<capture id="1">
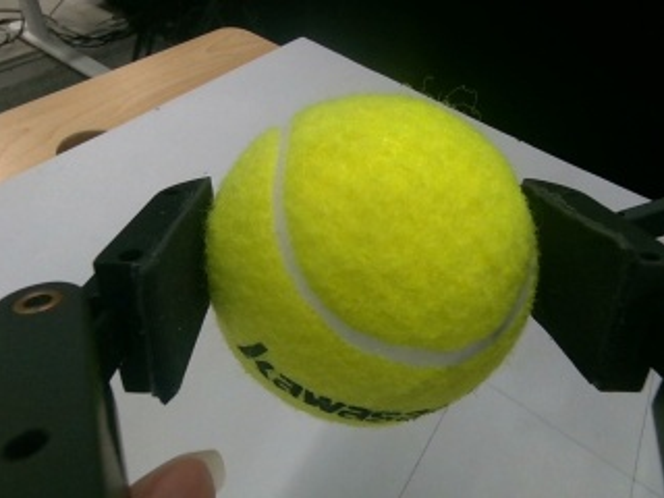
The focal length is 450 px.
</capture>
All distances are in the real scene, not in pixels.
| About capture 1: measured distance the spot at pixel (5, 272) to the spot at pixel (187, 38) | 70.5 in |
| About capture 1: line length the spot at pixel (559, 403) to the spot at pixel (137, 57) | 73.3 in |
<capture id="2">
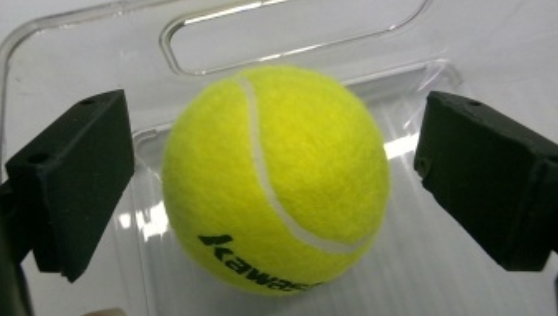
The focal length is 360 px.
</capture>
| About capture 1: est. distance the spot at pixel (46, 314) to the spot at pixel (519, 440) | 8.9 in |
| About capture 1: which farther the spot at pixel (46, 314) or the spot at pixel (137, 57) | the spot at pixel (137, 57) |
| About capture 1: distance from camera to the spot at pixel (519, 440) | 8.9 in |
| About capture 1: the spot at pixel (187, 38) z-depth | 69.9 in |
